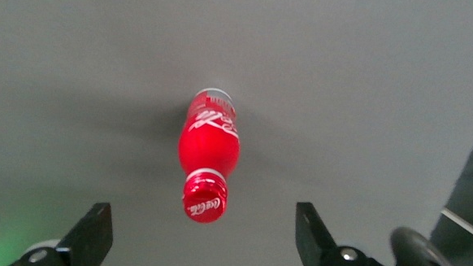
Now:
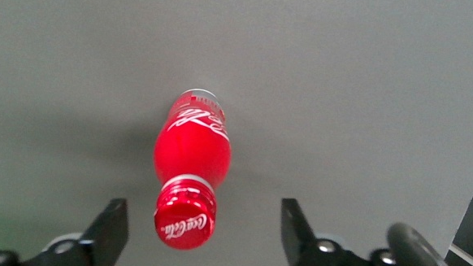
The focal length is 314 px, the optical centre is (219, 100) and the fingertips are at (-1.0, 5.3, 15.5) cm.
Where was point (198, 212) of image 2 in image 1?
[214, 197]
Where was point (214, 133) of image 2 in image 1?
[226, 133]
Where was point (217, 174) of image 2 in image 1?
[228, 166]
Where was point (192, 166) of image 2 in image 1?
[208, 161]
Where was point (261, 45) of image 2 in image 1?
[266, 49]
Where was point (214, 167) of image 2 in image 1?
[226, 161]
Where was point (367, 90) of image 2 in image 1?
[365, 87]
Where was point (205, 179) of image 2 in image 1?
[218, 171]
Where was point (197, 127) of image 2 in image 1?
[211, 128]
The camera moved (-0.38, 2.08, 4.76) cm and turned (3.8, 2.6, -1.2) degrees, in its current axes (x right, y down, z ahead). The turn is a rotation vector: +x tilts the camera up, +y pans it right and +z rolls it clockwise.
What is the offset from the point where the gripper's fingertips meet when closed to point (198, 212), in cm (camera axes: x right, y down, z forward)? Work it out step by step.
In image 1: (214, 197)
Lens distortion: small
Corrected for the turn = (214, 197) rotated by (-3.8, -2.6, 1.2) degrees = (197, 220)
Shift in y = 220 − 212 = 8 px, too small to triangulate
Depth ≈ 12.3 cm
Right of the camera = (x − centre x) × depth / focal length = (198 − 219) × 12.3 / 314 = -0.8 cm
Down from the camera = (y − centre y) × depth / focal length = (212 − 100) × 12.3 / 314 = 4.4 cm
Offset = (right, down, depth) − fingertips = (-0.8, 4.4, 12.3) − (-1.0, 5.3, 15.5) = (0.2, -0.9, -3.2) cm
Would closing now pinch that exact spot? maybe
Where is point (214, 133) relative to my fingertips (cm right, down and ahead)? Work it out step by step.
In image 1: (226, 133)
Lens distortion: small
Corrected for the turn = (226, 133) rotated by (-3.8, -2.6, 1.2) degrees = (211, 154)
Shift in y = 154 − 133 = 21 px
Pixels from centre = 154 − 100 = 54 px
Depth = (focal length × move down − pixels from centre × move ahead) / shift = (314 × 2.08 − 54 × 4.76) / 21 = (653.12 − 257.04) / 21 = 396.08 / 21 = 18.9 cm
Right of the camera = (x − centre x) × depth / focal length = (214 − 219) × 18.9 / 314 = -0.3 cm
Down from the camera = (y − centre y) × depth / focal length = (133 − 100) × 18.9 / 314 = 2.0 cm
Offset = (right, down, depth) − fingertips = (-0.3, 2.0, 18.9) − (-1.0, 5.3, 15.5) = (0.7, -3.3, 3.4) cm
Would closing now pinch that exact spot? no
